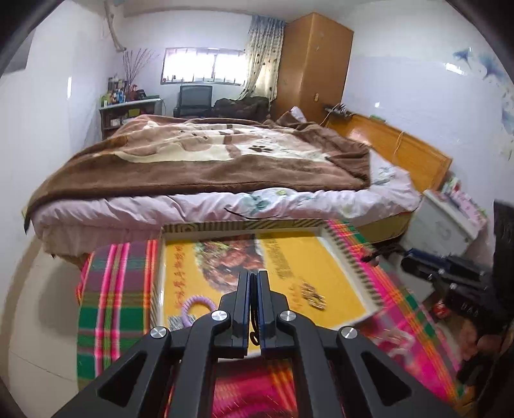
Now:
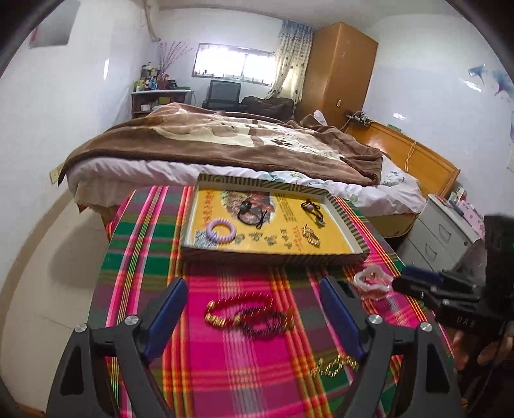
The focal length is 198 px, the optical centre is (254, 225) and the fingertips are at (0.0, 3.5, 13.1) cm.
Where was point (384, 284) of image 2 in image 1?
[400, 345]
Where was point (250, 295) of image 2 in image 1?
[249, 399]
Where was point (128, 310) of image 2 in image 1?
out of view
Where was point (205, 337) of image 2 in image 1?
out of view
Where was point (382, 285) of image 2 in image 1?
[401, 347]
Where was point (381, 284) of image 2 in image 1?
[401, 346]
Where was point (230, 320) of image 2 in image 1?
out of view
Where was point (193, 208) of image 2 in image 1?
[161, 277]
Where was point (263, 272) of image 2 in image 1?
[260, 365]
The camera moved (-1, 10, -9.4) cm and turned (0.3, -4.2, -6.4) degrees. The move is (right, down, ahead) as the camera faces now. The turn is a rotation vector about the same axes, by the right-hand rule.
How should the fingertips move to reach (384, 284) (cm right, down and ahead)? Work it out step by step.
Match in image 1: (400, 345)
Lens distortion: too large to triangulate
Depth: about 26.4 cm
Right of the camera: about 21.3 cm
Down from the camera: about 9.8 cm
From the fingertips = (right, down, depth) - fingertips = (21.3, 9.8, 26.4) - (0.0, 3.5, 13.1) = (21.3, 6.3, 13.3) cm
Between the fingers? no
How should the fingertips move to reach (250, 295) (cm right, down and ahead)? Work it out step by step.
Match in image 1: (249, 399)
Lens distortion: too large to triangulate
Depth: about 24.5 cm
Right of the camera: about -0.5 cm
Down from the camera: about 9.1 cm
From the fingertips = (right, down, depth) - fingertips = (-0.5, 9.1, 24.5) - (0.0, 3.5, 13.1) = (-0.5, 5.6, 11.4) cm
Between the fingers? no
